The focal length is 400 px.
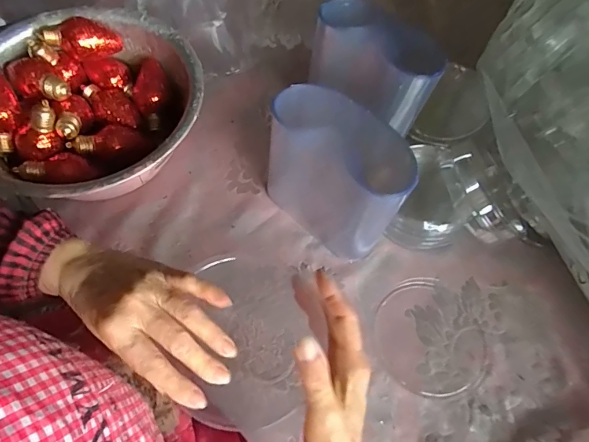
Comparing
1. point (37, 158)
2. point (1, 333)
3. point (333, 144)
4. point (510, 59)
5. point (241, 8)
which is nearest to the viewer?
point (1, 333)

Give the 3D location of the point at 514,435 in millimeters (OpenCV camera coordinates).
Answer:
(216, 213, 423)

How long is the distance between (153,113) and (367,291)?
355 mm

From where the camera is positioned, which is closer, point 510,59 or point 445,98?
point 510,59

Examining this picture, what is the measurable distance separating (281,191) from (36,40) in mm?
370

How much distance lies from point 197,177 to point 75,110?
171 mm

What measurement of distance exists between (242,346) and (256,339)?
17 millimetres

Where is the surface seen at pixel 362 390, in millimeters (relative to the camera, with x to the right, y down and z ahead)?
(47, 118, 288)

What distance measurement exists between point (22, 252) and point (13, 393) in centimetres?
12.1

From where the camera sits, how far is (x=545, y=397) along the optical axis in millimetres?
448

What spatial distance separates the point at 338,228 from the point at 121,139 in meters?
0.289

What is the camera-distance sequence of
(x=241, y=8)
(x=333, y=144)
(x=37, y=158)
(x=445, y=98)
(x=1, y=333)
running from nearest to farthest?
(x=1, y=333) → (x=333, y=144) → (x=37, y=158) → (x=445, y=98) → (x=241, y=8)

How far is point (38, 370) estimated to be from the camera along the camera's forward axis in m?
0.219

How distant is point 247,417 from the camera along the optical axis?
1.321 ft

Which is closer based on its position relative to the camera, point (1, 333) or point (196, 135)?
point (1, 333)

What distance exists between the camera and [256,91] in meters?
0.605

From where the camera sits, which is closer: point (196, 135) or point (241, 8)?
point (196, 135)

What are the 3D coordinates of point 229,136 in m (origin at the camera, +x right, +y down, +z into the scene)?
(-0.093, -0.119, 0.564)

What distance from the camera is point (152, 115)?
52.1cm

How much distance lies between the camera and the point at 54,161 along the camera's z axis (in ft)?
1.495

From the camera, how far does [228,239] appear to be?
0.491 meters

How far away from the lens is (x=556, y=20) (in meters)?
0.499

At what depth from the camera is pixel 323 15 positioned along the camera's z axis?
46.3 centimetres
